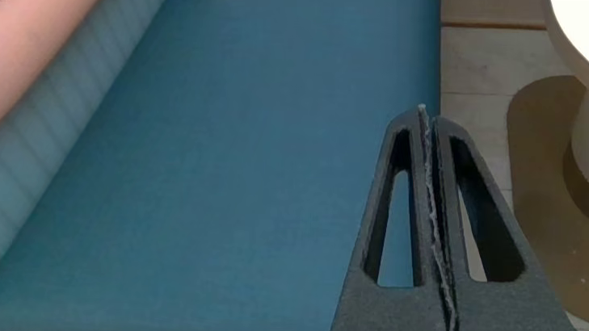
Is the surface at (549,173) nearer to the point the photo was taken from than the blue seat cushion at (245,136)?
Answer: no
